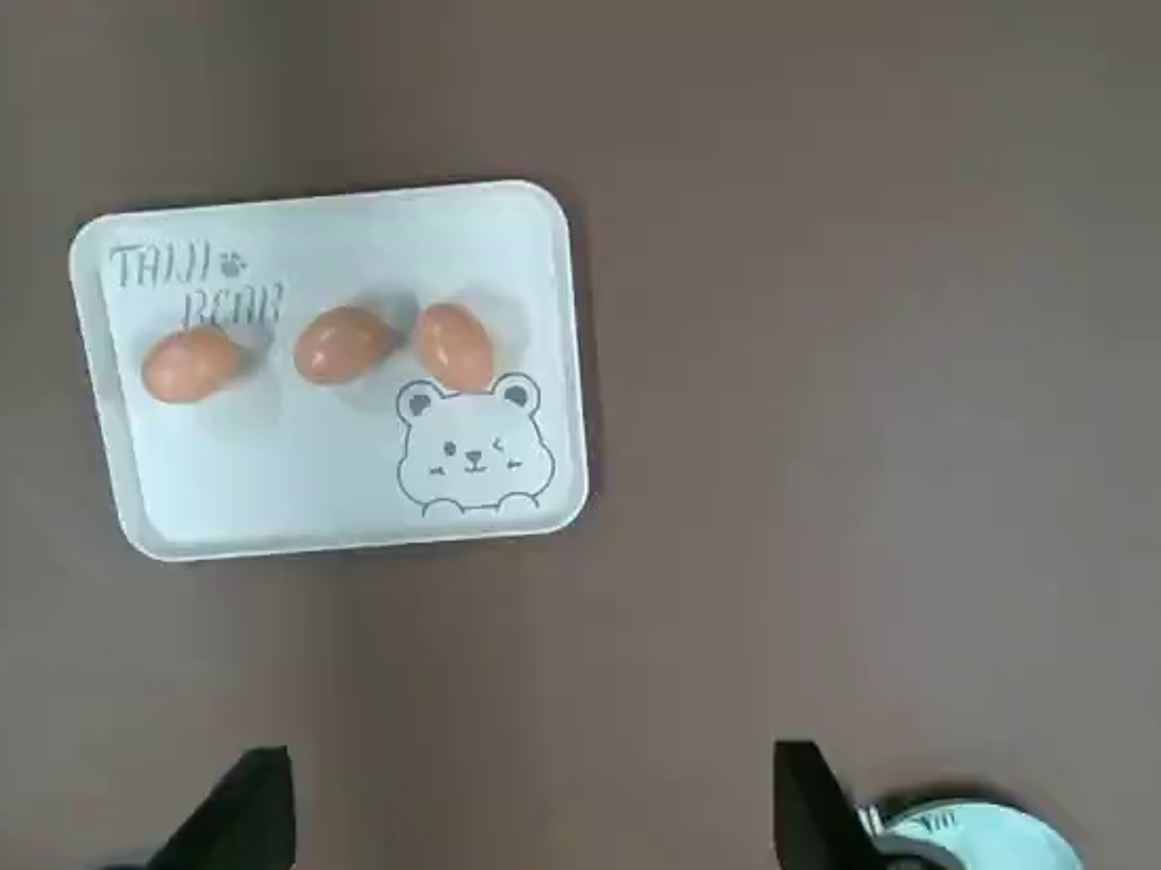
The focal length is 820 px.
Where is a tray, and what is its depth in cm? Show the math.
Location: (330, 490)
Endpoints: (93, 391), (579, 352)
Apparent size = sqrt((579 - 93)^2 + (391 - 352)^2) = 488 px
True size ≈ 31.3 cm
Depth = focal length * true size / apparent size = 820 * 31.3 / 488 = 52.6 cm
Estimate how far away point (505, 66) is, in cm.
48.5
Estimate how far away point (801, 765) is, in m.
0.126
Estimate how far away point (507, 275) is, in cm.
50.8
